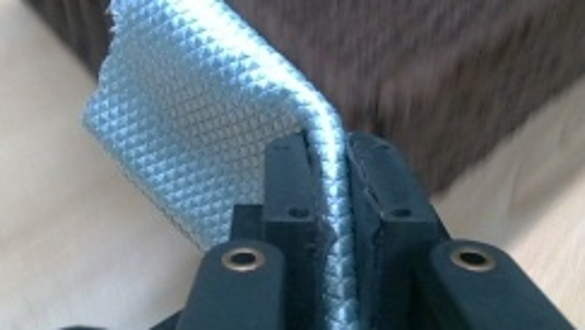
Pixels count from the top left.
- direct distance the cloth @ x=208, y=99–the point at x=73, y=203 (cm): 12.9
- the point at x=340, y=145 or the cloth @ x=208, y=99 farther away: cloth @ x=208, y=99
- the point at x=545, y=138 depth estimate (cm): 27.7
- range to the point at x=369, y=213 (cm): 8.4
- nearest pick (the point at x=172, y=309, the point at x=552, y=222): point at x=172, y=309
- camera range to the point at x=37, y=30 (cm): 29.3
